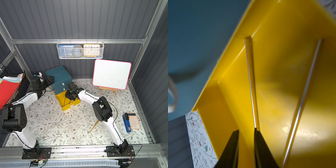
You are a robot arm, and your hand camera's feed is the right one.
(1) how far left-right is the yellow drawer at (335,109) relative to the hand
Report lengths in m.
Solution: 0.087 metres right
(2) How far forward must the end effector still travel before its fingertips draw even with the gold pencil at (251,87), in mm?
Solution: about 67 millimetres
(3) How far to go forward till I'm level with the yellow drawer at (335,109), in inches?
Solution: about 0.4 inches
